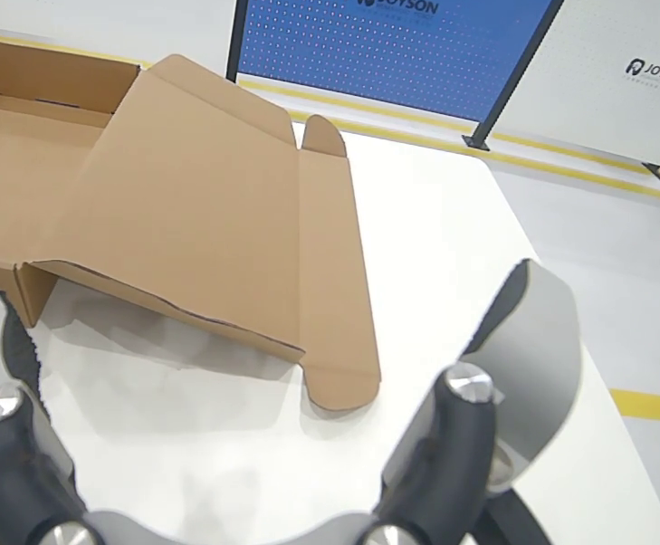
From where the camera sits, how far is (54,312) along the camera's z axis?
0.290 metres

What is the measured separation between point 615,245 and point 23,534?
250.0 centimetres

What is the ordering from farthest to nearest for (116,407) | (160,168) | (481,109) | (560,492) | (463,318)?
(481,109) > (463,318) > (160,168) > (560,492) > (116,407)

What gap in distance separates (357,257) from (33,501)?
37.8cm

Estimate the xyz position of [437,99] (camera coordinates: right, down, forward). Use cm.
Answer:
(57.4, -92.9, 246.5)

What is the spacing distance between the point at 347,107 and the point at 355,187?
211.4 cm

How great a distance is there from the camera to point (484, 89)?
2435mm

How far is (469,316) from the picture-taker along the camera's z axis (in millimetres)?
425

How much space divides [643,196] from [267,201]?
9.338ft

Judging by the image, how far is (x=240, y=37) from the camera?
2135 millimetres

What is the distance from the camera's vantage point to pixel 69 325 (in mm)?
288

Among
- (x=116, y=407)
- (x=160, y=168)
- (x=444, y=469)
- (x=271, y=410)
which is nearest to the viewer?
(x=444, y=469)

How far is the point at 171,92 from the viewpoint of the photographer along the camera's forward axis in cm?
44.5

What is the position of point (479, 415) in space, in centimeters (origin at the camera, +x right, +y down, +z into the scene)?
(2.6, 2.6, 8.4)

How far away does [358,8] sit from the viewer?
2.105 meters

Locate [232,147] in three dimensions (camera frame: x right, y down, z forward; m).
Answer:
(-0.101, -0.132, 0.448)

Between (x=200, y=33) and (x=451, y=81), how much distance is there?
132.1 centimetres

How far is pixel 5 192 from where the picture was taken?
350mm

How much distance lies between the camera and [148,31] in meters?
2.050

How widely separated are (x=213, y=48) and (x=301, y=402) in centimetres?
230.3

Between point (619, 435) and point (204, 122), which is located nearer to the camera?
point (619, 435)

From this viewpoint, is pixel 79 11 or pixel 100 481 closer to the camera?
pixel 100 481
